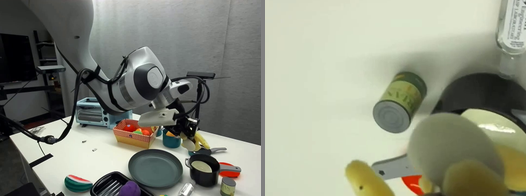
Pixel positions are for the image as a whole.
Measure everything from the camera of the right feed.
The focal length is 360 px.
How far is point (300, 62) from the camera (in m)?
0.457
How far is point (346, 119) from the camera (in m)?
0.496
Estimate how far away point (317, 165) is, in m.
0.592
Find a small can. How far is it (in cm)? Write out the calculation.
Position in the image: (400, 101)
Opposite edges: (384, 129), (414, 73)
Apparent size = sqrt((414 - 384)^2 + (129 - 73)^2) = 64 px
True size: about 7.2 cm
Distance from the camera = focal length * true size / apparent size = 360 * 7.2 / 64 = 40.5 cm
